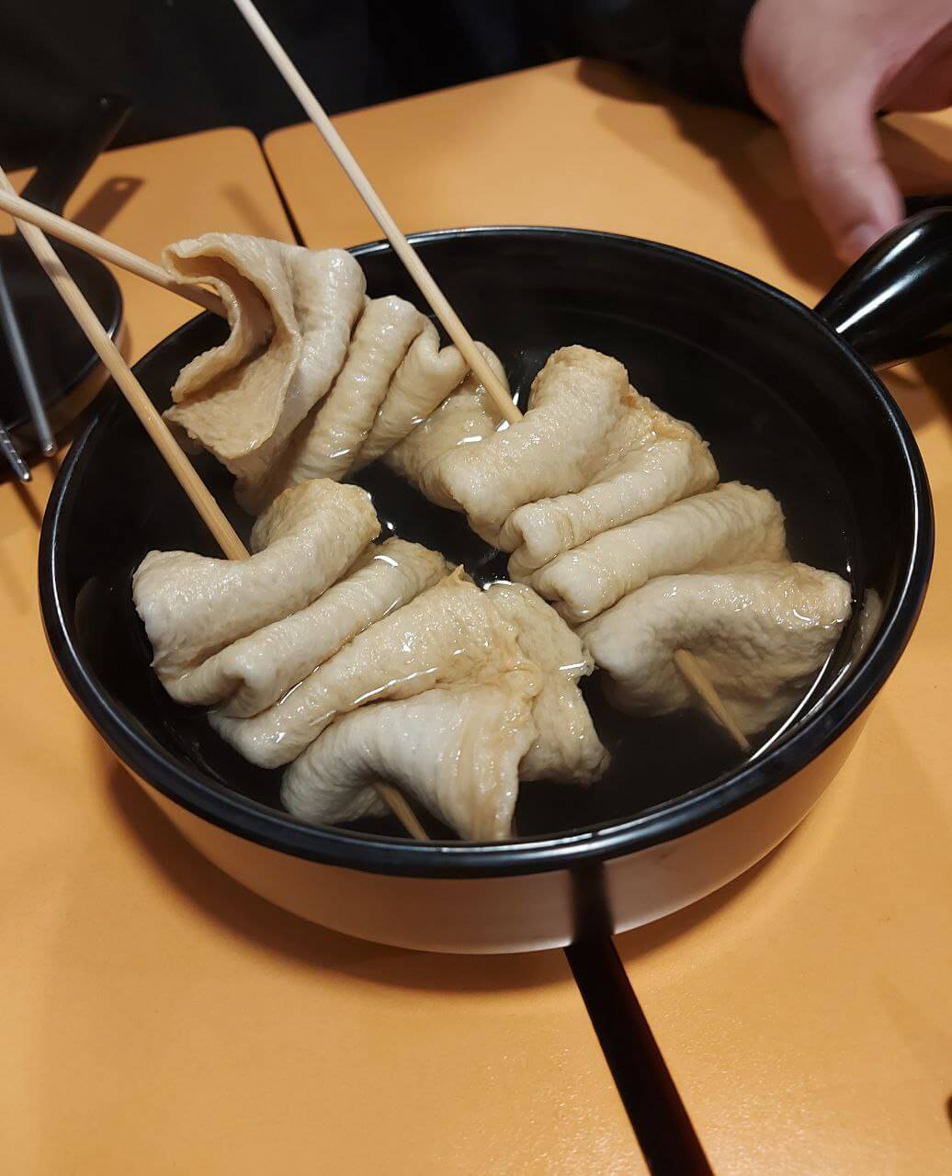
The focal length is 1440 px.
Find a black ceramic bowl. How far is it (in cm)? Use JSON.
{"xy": [662, 764], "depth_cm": 32.0}
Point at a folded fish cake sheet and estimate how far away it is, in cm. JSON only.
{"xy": [384, 668], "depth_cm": 31.7}
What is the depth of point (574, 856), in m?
0.248
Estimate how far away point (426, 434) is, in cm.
37.5
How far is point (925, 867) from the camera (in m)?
0.322
